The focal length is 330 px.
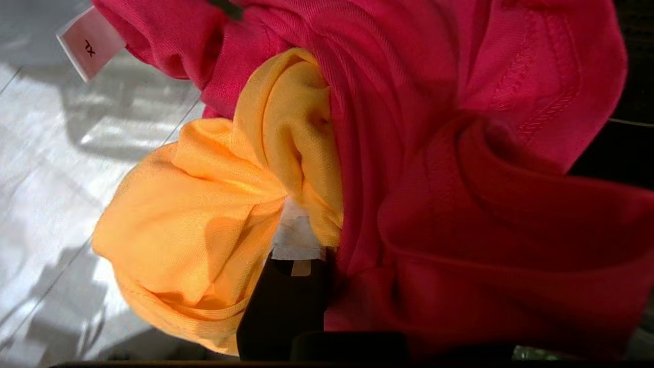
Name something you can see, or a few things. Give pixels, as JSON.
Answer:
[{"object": "red fabric", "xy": [485, 179]}]

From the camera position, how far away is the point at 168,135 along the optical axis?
0.642 m

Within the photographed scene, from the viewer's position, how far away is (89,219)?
63.1 centimetres

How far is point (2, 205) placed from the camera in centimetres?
62.2

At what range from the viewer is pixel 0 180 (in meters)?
0.622

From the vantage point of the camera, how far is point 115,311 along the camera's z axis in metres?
0.629

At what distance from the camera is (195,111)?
0.646 m
